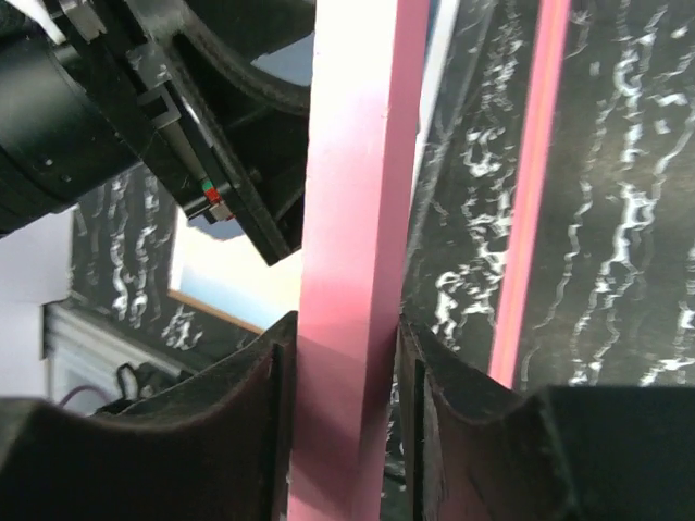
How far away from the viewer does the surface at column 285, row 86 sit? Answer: 146 mm
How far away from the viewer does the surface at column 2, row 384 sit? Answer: 751 mm
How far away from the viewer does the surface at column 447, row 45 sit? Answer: 417 mm
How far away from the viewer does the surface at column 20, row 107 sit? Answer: 144 mm
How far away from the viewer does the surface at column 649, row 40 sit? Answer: 345 mm
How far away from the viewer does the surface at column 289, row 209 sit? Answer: 178 mm
